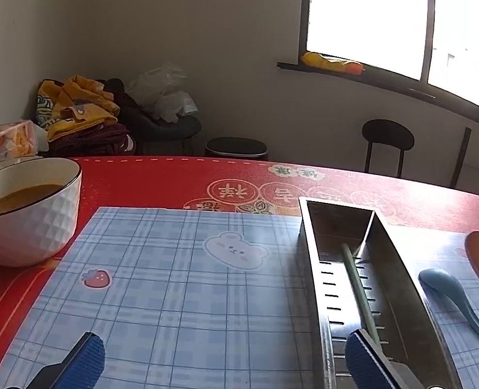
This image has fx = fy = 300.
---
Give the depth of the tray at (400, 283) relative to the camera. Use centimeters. ~22.6 cm
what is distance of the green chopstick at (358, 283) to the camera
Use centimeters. ~25.3 cm
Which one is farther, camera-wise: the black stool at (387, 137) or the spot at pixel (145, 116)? the black stool at (387, 137)
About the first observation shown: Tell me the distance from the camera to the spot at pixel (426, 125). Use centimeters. ~123.2 cm
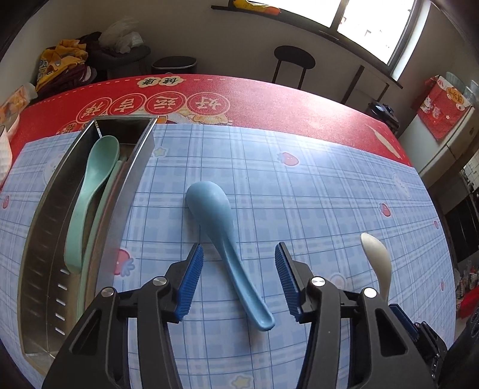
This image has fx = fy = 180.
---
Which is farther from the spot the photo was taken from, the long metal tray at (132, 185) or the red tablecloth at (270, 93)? the red tablecloth
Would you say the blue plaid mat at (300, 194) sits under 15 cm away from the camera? nope
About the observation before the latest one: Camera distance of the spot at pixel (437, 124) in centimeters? ~122.8 cm
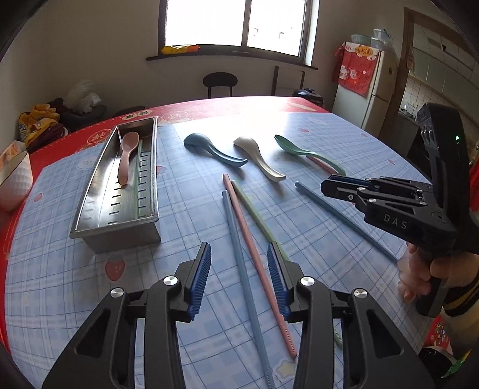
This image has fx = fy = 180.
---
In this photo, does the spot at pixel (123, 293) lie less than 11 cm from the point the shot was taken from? yep
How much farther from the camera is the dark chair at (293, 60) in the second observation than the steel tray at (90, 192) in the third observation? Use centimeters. 62.5 cm
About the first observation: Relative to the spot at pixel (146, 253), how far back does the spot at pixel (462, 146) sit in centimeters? ~98.9 cm
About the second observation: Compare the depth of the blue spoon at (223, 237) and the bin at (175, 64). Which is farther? the bin
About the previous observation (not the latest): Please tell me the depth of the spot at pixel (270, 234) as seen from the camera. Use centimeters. ~17.0 cm
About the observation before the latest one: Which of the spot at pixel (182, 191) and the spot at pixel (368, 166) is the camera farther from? the spot at pixel (368, 166)
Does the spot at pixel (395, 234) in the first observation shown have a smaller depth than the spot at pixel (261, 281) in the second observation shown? nope
